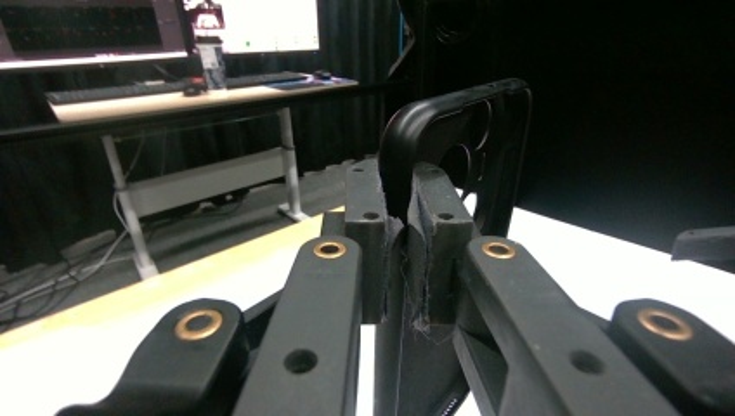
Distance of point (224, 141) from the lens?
roughly 200.3 centimeters

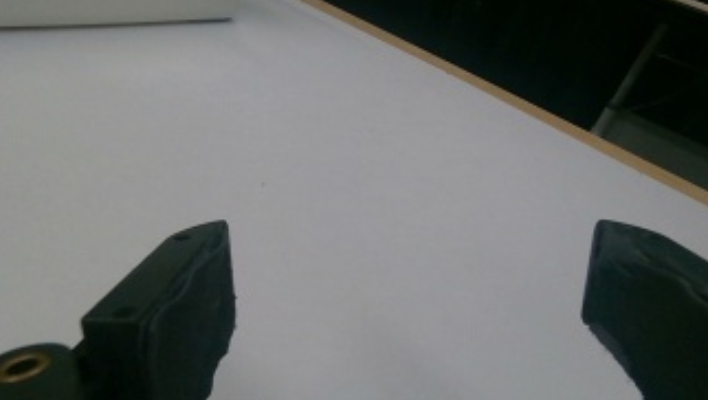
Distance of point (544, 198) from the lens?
roughly 31.9 centimeters

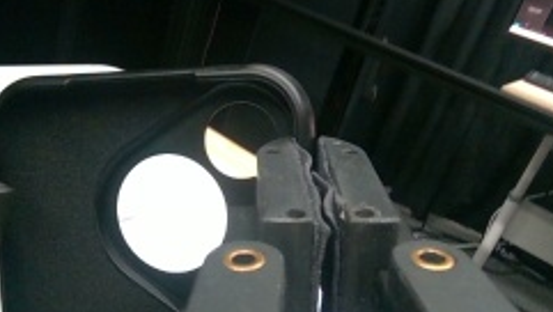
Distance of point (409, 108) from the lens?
roughly 211.9 centimeters

